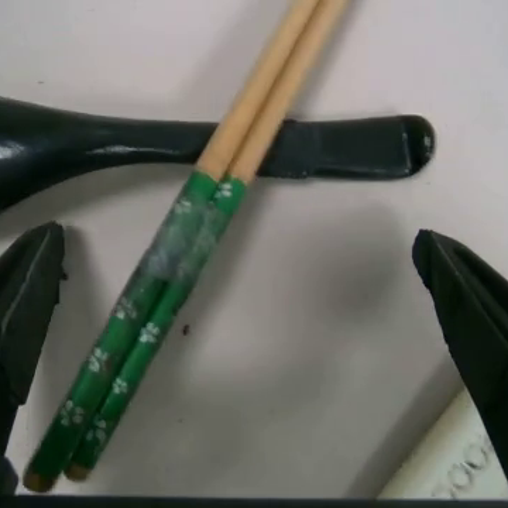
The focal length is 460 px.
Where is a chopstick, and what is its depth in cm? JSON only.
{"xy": [158, 288], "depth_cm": 11.8}
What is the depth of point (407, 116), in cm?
14.6
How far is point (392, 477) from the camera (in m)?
0.143
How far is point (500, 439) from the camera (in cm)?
8.7
